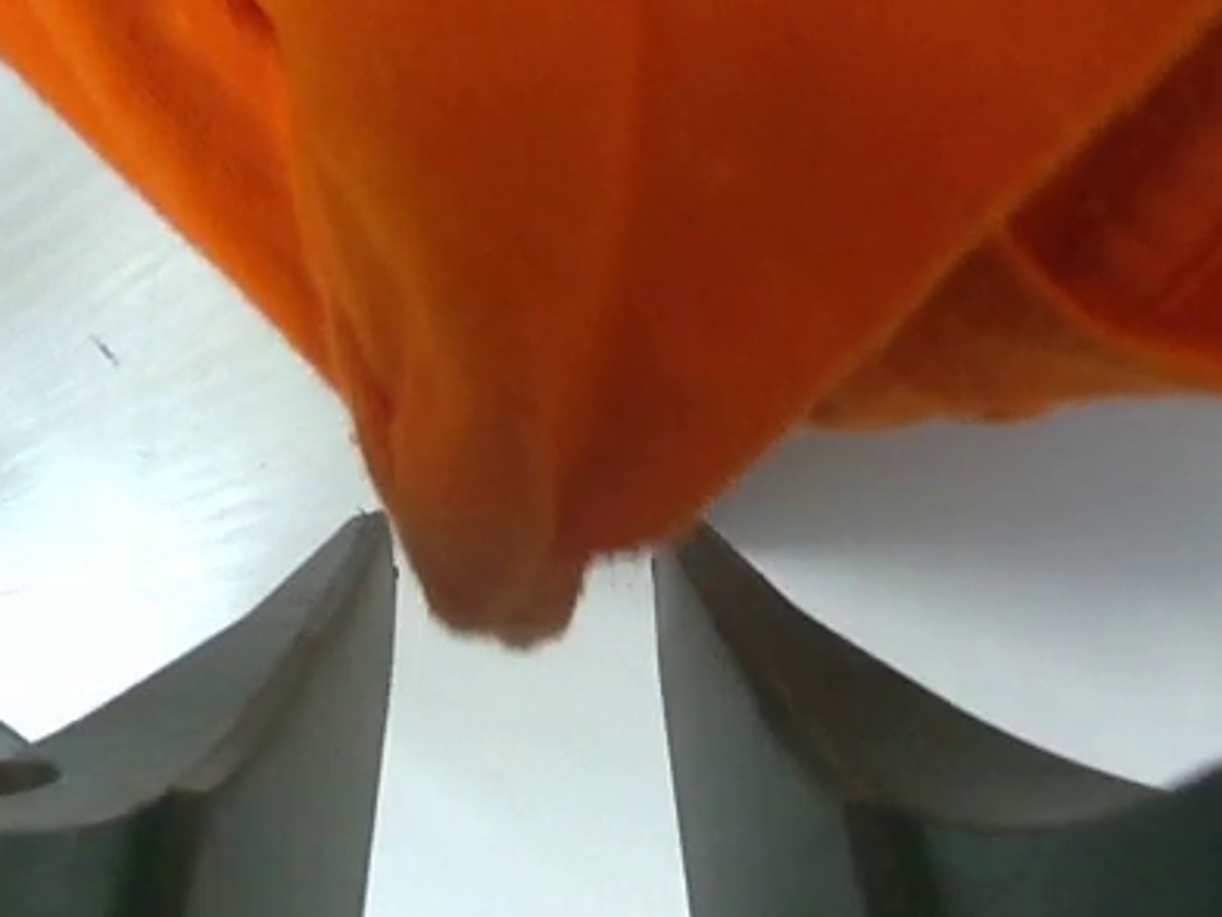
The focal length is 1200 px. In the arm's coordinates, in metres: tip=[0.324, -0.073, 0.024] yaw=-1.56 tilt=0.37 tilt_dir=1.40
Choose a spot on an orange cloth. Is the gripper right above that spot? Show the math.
Orange cloth: pixel (668, 48)
Where the gripper would land: (539, 455)
Offset right in the image ~ 0.015 m
Offset up in the image ~ 0.069 m
Image right, in the arm's axes = (cos(yaw), sin(yaw)) = (cos(-1.56), sin(-1.56)) = (0.011, -1.000)
Image up, in the arm's axes = (-sin(yaw), cos(yaw)) = (1.000, 0.011)
Move = offset right * image right + offset up * image up = 0.015 * (0.011, -1.000) + 0.069 * (1.000, 0.011) = (0.069, -0.014) m
New position = tip + move = (0.324, -0.073) + (0.069, -0.014) = (0.393, -0.087) m
Distance to move = sqrt(0.069**2 + (-0.014)**2) = 0.070 m
Lined up (within 0.02 m)? 0.070 >= 0.02, so no
